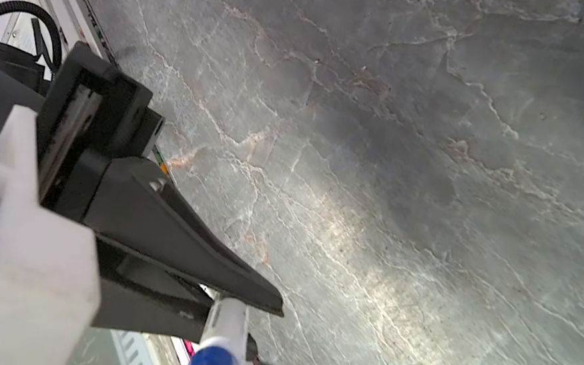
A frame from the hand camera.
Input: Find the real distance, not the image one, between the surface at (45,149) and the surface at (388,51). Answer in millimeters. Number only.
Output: 197
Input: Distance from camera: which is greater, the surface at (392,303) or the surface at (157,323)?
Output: surface at (392,303)
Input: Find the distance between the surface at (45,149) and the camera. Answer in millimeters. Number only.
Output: 132
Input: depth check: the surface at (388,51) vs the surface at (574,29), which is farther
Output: surface at (388,51)
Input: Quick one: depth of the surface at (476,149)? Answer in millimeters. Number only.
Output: 238
